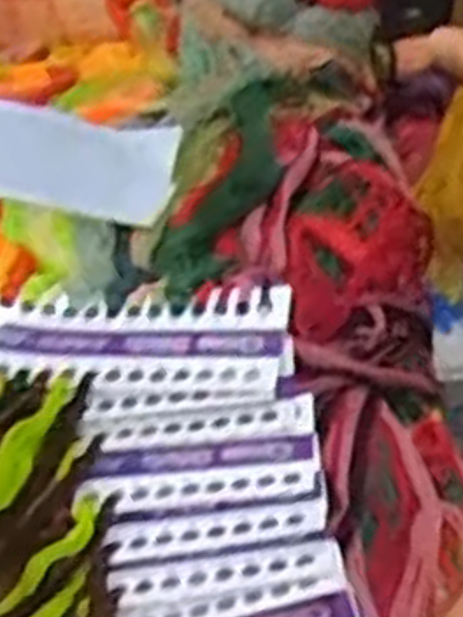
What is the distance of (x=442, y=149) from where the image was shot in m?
1.669

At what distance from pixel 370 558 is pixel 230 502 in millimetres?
81

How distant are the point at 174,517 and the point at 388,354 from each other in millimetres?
217

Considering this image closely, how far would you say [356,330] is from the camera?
0.749m

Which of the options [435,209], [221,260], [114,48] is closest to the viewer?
[221,260]

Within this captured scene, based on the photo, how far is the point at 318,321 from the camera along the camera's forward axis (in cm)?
73.5

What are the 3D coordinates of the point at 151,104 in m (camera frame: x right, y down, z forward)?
(-0.061, -0.154, 0.918)

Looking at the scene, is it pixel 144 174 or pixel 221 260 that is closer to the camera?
pixel 221 260

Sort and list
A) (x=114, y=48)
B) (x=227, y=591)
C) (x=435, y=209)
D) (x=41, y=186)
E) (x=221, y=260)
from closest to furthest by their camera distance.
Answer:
(x=227, y=591) → (x=221, y=260) → (x=41, y=186) → (x=114, y=48) → (x=435, y=209)

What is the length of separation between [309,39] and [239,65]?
0.228ft

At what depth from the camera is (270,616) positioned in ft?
1.797

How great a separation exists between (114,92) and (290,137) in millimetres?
137

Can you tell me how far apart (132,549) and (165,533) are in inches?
0.75

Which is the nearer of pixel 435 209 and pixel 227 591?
pixel 227 591

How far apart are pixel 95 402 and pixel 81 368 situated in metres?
0.028

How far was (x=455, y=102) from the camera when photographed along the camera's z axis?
174.0cm

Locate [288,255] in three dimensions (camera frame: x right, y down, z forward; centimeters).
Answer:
(3.7, -3.4, 76.9)

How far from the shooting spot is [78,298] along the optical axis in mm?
724

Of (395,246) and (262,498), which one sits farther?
(395,246)

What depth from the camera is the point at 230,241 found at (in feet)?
2.496

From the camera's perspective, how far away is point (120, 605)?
560mm

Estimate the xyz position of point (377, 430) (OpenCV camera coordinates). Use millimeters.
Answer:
(87, 73, 696)

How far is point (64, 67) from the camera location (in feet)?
3.049
